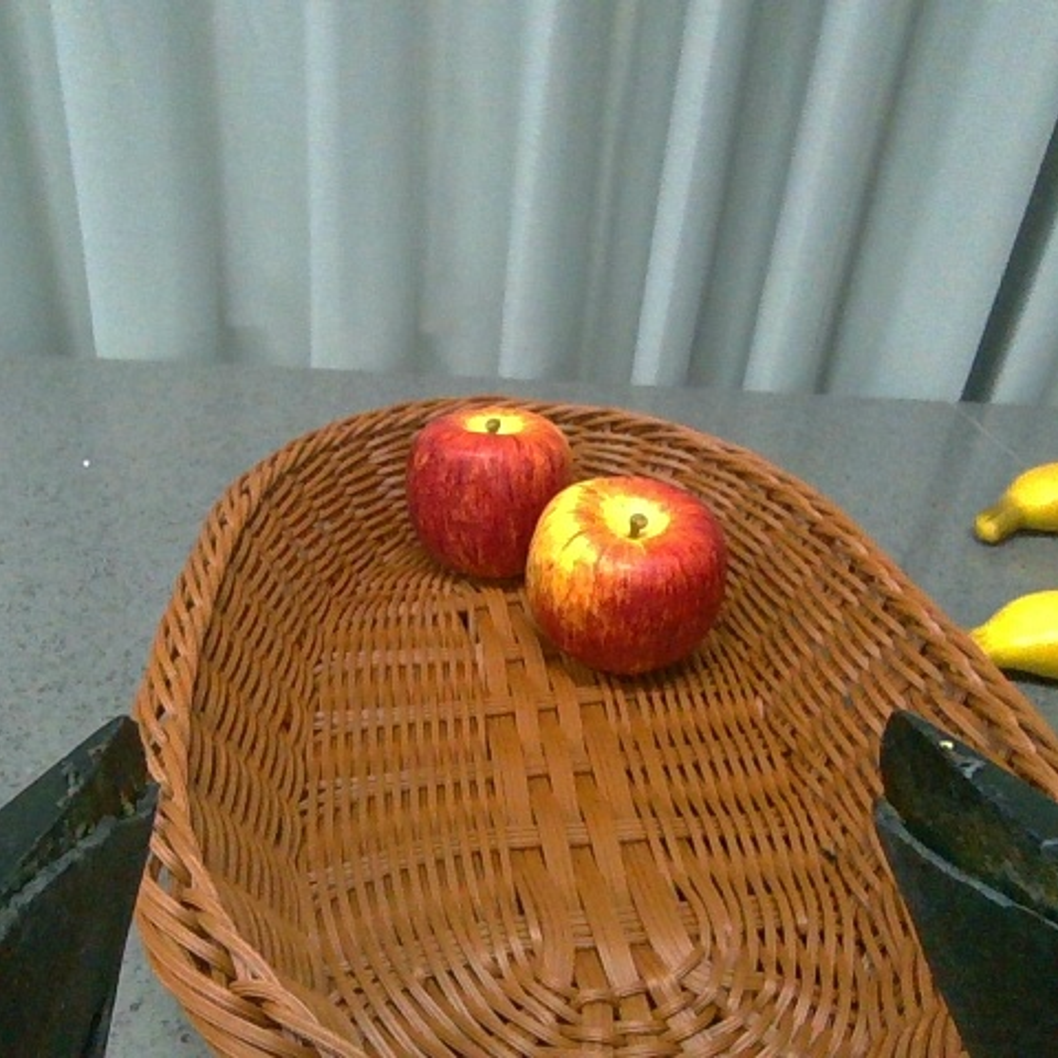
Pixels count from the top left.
Locate the basket at pixel (x=441, y=838) first; is the apple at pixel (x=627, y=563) on its left or right side in the image? -> Right.
vertically in the picture, does the basket at pixel (x=441, y=838) go down or up to reach the apple? -> Up.
With an aperture of 9cm, is the gripper too narrow for the apple? True or false? -> False.
